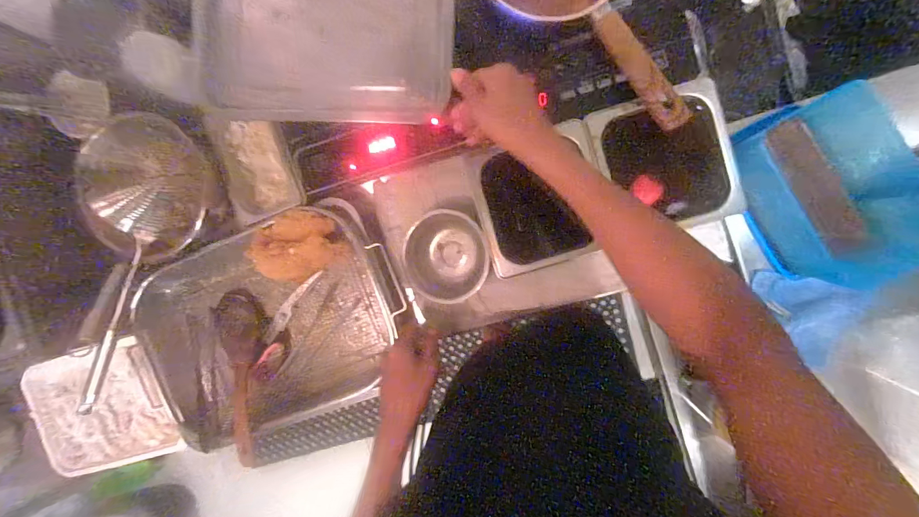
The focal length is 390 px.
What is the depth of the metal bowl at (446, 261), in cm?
58.8
